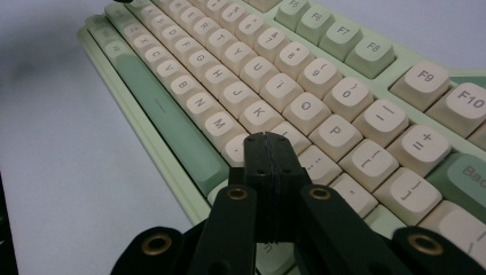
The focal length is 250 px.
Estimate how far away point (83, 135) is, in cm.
17.9
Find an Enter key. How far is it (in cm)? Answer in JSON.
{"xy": [457, 178], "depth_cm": 9.2}
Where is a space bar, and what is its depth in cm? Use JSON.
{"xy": [204, 165], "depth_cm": 12.0}
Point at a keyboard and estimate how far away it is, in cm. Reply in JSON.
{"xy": [221, 70], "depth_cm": 14.6}
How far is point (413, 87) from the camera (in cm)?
11.2
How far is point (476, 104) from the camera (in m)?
0.101
